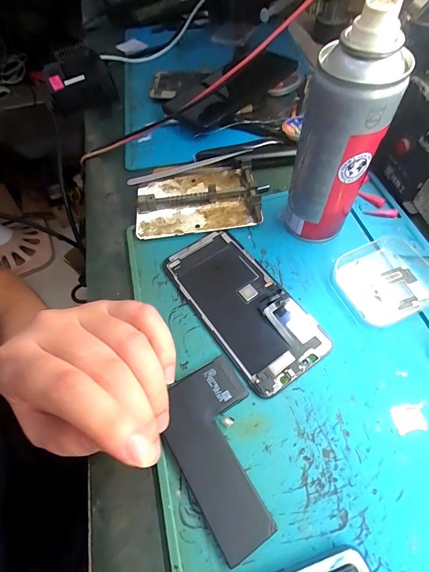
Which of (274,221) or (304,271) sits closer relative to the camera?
(304,271)

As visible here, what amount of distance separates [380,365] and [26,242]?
1.334 meters

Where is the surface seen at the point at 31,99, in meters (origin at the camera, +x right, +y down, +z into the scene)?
(-0.482, -0.491, 0.803)

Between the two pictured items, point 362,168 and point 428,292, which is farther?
point 428,292

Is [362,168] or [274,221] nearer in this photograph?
[362,168]

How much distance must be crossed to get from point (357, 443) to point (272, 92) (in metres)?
0.375

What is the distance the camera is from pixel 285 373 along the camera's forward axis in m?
0.210

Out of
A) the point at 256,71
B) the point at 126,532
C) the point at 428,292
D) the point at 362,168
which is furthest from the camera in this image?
the point at 256,71

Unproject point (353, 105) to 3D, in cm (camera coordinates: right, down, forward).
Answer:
(7.8, -10.1, 17.0)

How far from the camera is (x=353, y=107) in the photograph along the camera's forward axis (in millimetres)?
171

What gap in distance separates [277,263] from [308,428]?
128 mm

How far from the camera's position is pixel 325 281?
9.75 inches

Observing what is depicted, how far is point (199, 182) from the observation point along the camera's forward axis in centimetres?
31.3

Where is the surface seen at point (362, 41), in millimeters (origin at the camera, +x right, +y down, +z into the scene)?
(75, -124, 155)

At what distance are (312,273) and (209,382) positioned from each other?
0.122 m

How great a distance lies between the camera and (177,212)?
289 mm

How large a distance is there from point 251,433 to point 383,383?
95 mm

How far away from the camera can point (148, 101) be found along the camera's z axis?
386 millimetres

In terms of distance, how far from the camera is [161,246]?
0.273 metres

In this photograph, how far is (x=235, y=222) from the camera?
0.277 metres

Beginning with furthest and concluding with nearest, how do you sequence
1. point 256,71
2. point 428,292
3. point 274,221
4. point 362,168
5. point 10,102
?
point 10,102 > point 256,71 > point 274,221 > point 428,292 > point 362,168

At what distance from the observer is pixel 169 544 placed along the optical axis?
0.554 ft

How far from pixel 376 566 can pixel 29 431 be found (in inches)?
7.68
